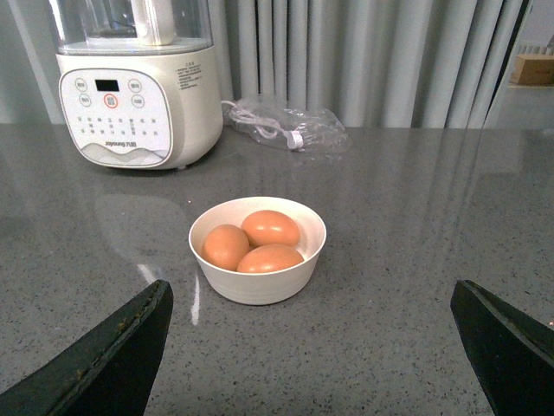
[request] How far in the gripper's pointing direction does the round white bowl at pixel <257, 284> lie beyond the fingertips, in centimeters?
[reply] Around 12.6 cm.
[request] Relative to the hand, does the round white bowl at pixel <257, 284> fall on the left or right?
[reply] Left.
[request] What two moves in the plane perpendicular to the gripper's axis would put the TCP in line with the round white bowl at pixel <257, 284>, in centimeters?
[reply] Left: 2.4 cm, down: 11.1 cm.
